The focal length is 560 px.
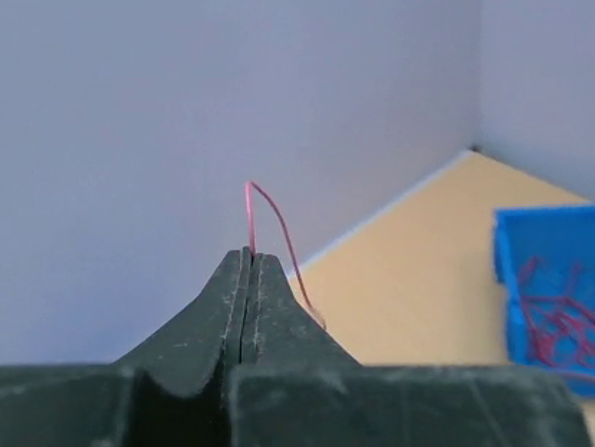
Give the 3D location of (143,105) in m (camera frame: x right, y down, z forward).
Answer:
(-0.184, -0.140, 0.658)

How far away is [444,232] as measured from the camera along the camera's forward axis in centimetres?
95.3

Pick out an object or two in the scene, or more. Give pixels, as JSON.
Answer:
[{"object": "magenta-pink cable", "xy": [250, 214]}]

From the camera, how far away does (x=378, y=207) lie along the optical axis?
101.9cm

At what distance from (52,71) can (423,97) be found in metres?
0.609

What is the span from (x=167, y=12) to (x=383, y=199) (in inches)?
20.91

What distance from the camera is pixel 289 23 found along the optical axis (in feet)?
2.390

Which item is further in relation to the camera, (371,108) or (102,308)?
(371,108)

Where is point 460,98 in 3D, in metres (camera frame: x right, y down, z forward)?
(0.294, -0.226, 1.017)

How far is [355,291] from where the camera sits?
2.928 feet

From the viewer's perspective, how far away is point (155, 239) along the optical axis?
0.759m

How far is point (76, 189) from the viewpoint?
25.80 inches

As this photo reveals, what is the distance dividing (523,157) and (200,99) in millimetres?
639

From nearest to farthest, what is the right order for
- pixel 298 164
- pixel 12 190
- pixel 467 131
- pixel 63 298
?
1. pixel 12 190
2. pixel 63 298
3. pixel 298 164
4. pixel 467 131

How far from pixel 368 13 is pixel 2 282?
0.604 metres

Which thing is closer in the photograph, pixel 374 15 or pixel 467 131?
pixel 374 15

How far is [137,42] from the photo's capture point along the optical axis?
0.617 m

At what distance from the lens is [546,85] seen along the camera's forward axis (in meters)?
0.923
